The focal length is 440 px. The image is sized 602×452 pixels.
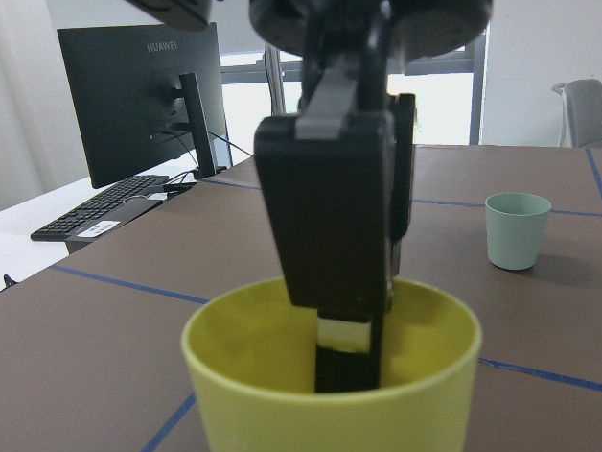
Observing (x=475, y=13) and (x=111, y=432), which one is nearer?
(x=475, y=13)

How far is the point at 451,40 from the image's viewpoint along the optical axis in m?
0.17

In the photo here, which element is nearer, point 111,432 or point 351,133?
point 351,133

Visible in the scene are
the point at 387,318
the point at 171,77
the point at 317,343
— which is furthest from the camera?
the point at 171,77

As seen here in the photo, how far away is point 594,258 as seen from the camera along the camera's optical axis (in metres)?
0.59

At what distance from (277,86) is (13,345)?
0.94 metres

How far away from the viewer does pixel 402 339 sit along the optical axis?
19.2cm

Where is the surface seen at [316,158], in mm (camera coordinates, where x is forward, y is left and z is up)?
(128, -5, 19)

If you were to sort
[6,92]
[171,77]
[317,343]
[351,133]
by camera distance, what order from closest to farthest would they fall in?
1. [351,133]
2. [317,343]
3. [171,77]
4. [6,92]

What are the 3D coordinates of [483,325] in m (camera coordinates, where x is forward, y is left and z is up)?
(0.484, -0.199, -0.109)

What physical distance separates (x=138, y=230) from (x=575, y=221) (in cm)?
73.0

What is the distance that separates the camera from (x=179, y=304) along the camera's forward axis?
1.890 ft

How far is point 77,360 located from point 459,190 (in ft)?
2.27

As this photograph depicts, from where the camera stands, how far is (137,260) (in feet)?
2.30

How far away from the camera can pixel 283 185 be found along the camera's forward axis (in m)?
0.14

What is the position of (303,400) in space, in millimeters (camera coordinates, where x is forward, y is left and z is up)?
(121, -1, -48)

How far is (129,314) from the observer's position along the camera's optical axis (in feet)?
1.85

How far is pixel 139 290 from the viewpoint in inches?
24.31

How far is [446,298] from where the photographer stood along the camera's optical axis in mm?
179

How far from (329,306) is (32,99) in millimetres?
2459

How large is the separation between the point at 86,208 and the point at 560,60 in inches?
77.50

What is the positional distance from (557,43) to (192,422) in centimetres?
215.5

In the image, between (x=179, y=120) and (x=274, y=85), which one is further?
(x=274, y=85)
